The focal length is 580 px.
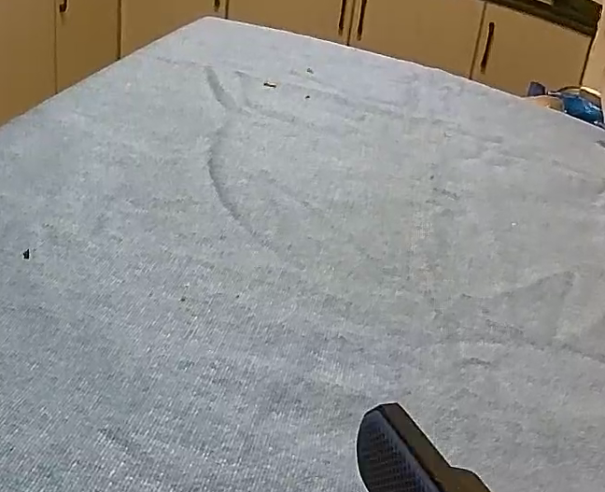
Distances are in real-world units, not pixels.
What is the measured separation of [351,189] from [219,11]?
1.40m

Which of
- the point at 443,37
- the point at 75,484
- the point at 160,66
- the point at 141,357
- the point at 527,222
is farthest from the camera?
the point at 443,37

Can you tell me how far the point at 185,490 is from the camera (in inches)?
6.94

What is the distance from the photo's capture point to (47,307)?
23.1 centimetres

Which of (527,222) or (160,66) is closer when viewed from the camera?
(527,222)

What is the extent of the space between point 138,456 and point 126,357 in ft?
0.16

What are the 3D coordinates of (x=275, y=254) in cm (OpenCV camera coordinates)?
(-1.4, 0.4, 30.3)

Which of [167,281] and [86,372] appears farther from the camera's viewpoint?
[167,281]

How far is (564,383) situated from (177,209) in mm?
234

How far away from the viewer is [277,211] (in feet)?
1.11

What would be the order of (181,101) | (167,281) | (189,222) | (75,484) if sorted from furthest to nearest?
(181,101) > (189,222) > (167,281) > (75,484)

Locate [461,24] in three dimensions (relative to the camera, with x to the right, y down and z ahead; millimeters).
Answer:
(481, -597, 1496)

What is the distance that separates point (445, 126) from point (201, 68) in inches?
9.66

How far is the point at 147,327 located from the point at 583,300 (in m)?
0.27

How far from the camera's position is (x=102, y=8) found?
60.13 inches

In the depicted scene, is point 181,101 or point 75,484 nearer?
point 75,484

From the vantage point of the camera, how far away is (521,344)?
0.29 meters

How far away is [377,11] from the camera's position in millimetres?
1523

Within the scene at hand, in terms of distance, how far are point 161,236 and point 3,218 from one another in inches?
3.38

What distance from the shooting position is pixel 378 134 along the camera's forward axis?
0.48m

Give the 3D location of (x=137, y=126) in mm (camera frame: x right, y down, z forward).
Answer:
(-118, -88, 400)

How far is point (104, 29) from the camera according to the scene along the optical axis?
157.4 cm

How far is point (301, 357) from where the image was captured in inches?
9.63
